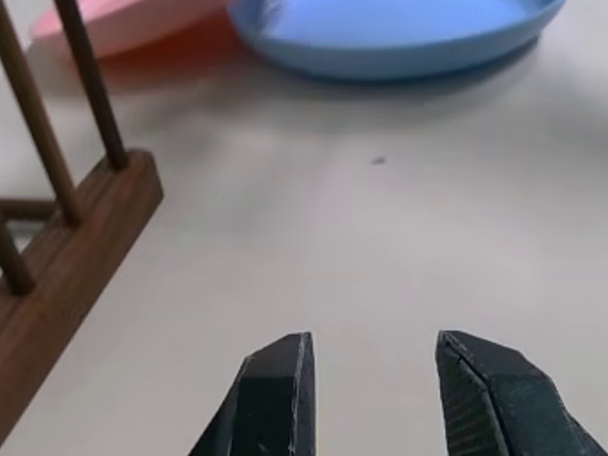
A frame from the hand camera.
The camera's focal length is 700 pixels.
<question>Pixel x=78, y=350 further away than pixel x=246, y=34?</question>
<answer>no</answer>
<question>If I'm looking through this camera, how far away is pixel x=145, y=389? Give it in cm. Tell me briefly.</question>
<answer>Approximately 20.9cm.</answer>
<question>Estimate the distance between the camera and pixel x=301, y=103. Give it in cm. Tell me briefly.</question>
<answer>Close to 35.3cm.</answer>
<question>Camera distance of pixel x=534, y=197? Give it in cm. Tell me briefly.</question>
<answer>Close to 26.9cm.</answer>
<question>Distance of pixel x=536, y=204 from the lens? Give it in cm. Tell me briefly.</question>
<answer>26.4cm from the camera.</answer>
<question>How much distance lies between pixel x=534, y=197 and pixel x=536, y=204, point to point? Give it in cm. Answer in a sentence.</question>
<answer>The distance is about 0.5cm.</answer>
<question>the depth at pixel x=306, y=105? Give it in cm. Tell me briefly.</question>
<answer>Close to 35.0cm.</answer>
